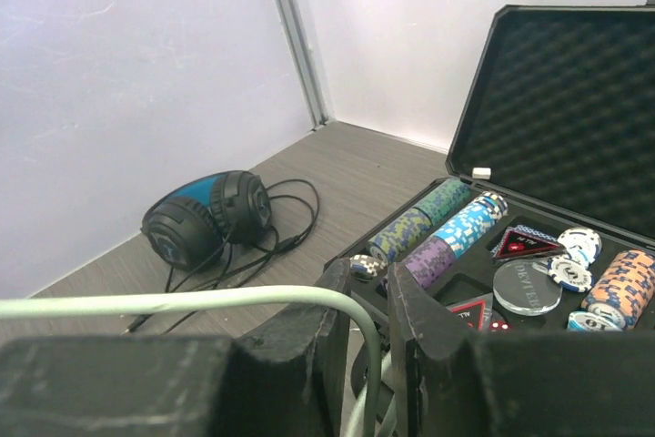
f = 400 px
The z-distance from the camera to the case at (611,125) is forty centimetres.
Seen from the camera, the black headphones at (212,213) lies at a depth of fifty-one centimetres.
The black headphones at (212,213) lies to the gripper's left.
